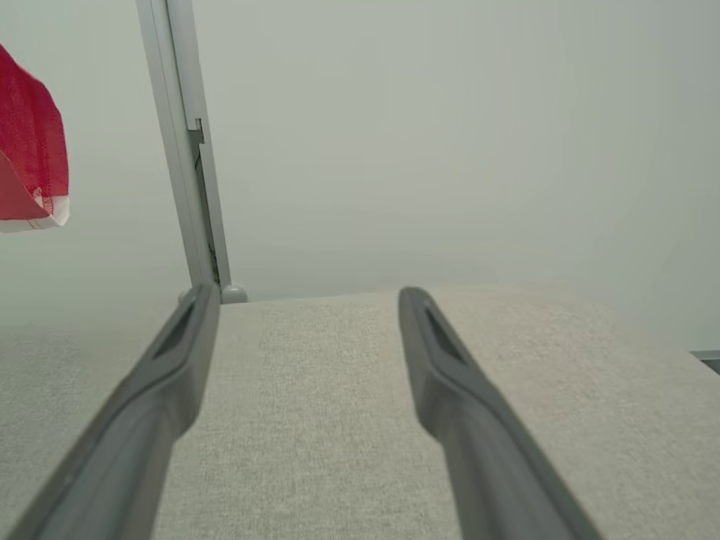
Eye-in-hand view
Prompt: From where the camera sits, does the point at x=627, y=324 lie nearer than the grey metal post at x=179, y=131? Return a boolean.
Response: true

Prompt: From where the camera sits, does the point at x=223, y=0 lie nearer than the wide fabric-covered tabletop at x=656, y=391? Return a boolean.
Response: false

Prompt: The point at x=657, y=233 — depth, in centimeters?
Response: 74.4

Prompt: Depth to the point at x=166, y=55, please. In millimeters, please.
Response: 573

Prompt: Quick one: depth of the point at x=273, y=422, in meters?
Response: 0.274

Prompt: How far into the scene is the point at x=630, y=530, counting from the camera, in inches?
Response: 8.6

